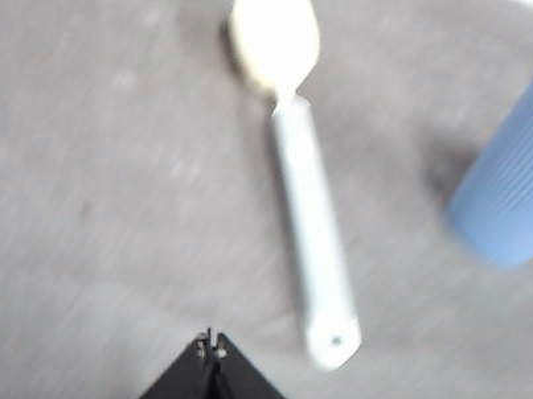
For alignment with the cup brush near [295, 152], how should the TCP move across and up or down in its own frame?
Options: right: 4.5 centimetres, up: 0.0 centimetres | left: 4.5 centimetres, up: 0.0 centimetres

right: 4.5 centimetres, up: 0.0 centimetres

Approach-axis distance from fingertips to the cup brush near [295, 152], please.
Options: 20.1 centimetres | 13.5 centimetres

20.1 centimetres

